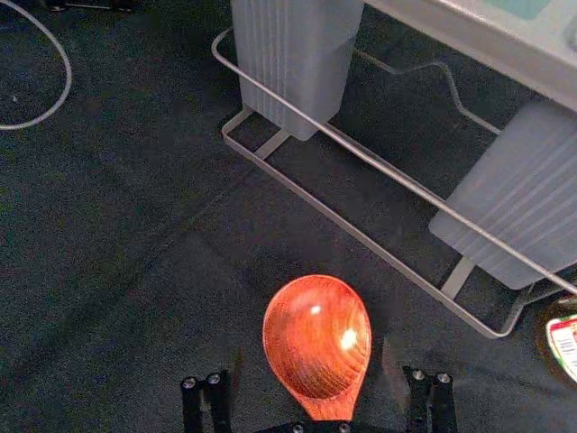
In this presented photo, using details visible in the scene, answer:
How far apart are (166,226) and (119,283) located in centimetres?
4.8

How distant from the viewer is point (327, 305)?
211 millimetres

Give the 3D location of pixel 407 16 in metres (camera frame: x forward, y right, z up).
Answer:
(0.120, 0.041, 0.068)

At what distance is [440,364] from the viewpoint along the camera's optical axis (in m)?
0.216

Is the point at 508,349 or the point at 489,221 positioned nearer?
the point at 489,221

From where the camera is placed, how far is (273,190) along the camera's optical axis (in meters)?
0.265

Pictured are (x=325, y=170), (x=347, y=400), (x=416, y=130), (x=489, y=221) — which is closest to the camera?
(x=489, y=221)

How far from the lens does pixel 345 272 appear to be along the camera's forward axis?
23.9 centimetres

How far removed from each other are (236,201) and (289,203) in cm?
3.9

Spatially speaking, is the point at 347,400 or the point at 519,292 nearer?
the point at 347,400

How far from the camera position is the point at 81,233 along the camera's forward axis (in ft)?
0.800

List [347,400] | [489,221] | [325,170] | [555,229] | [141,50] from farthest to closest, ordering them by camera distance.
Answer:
[141,50] > [325,170] > [347,400] > [489,221] > [555,229]

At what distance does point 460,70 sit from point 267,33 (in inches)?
9.41

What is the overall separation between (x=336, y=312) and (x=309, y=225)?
6.9 centimetres

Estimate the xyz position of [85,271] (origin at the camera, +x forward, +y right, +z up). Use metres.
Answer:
(0.233, -0.134, -0.035)

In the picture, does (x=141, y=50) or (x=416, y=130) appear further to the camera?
(x=141, y=50)

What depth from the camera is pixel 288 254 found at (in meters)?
0.243

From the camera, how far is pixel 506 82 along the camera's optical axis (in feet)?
1.109

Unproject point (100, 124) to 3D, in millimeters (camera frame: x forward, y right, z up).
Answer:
(286, -152, 76)

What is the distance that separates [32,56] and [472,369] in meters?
0.427

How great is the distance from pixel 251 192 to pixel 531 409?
22.3 cm

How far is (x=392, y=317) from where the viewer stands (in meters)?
0.227

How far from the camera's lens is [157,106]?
297 mm
